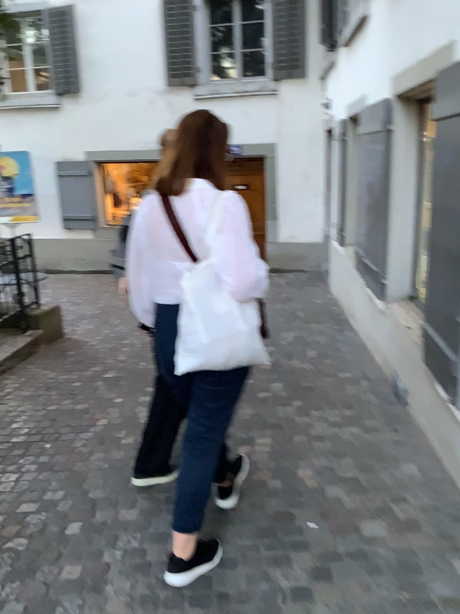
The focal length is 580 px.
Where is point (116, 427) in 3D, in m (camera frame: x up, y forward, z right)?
(-0.76, 3.69, -0.72)

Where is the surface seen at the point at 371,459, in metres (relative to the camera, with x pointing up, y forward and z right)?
(-0.79, 2.98, 0.73)

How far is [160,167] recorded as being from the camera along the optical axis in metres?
1.95

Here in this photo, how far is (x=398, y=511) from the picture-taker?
248cm

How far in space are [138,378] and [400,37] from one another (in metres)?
3.09

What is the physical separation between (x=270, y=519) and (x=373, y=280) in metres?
2.59

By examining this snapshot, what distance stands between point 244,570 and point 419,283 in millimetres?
2454

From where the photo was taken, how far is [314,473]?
289cm

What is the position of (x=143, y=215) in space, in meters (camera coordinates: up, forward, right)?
(0.32, 2.01, -0.30)

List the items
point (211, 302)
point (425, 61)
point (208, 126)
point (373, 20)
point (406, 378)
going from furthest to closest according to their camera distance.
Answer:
point (373, 20)
point (406, 378)
point (425, 61)
point (208, 126)
point (211, 302)

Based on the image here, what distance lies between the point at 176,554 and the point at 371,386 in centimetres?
233

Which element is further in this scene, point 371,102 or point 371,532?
point 371,102

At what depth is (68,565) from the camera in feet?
7.58

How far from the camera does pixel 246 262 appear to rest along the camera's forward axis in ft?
6.00

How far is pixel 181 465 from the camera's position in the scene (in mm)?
2122

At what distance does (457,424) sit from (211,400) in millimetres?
1204

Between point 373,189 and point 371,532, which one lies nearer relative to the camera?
point 371,532

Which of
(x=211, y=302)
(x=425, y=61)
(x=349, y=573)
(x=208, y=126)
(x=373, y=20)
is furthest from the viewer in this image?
(x=373, y=20)

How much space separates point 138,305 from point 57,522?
119cm

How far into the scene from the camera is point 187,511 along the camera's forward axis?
2.10 m

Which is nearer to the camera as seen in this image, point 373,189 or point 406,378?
point 406,378

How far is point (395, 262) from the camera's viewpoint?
4.18 metres

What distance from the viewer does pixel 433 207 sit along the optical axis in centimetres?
278
